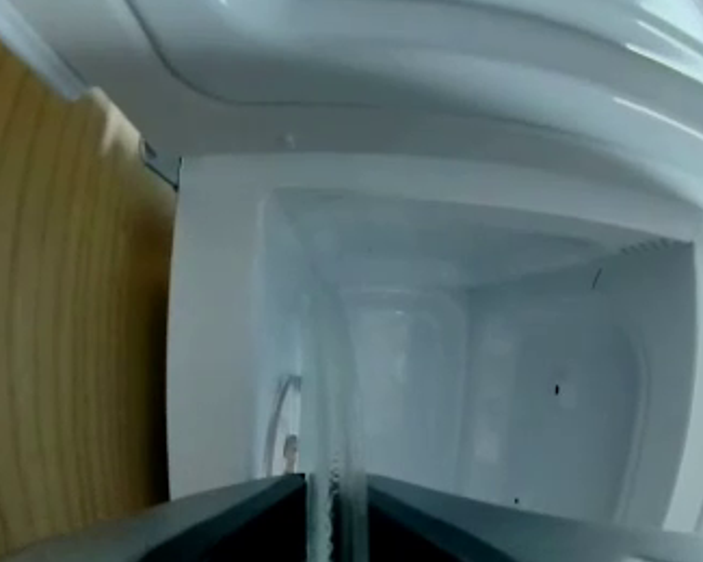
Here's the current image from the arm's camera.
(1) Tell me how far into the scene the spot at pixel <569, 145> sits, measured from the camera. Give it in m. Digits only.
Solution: 0.103
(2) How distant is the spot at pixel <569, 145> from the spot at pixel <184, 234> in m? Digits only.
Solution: 0.136
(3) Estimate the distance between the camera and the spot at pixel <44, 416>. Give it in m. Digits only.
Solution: 0.068
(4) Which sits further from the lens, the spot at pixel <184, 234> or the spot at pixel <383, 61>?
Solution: spot at pixel <184, 234>
